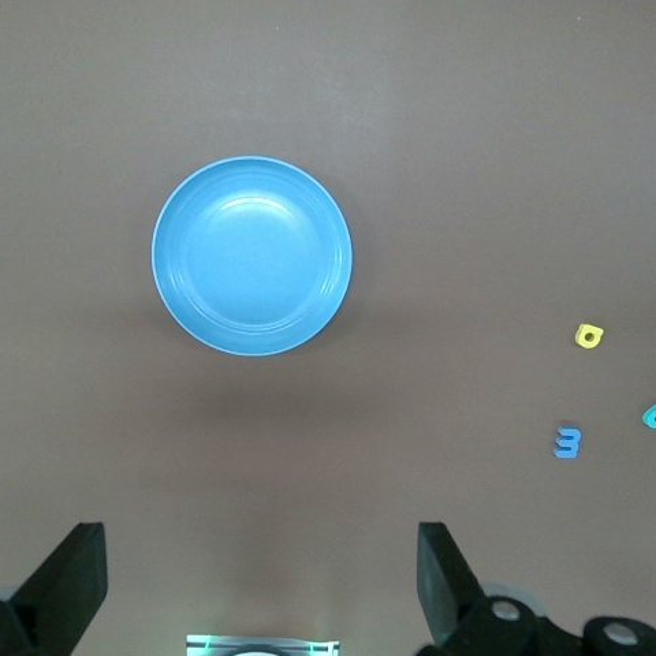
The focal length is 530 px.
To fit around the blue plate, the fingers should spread 7.7 in.
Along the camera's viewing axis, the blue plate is 21.2 in out.
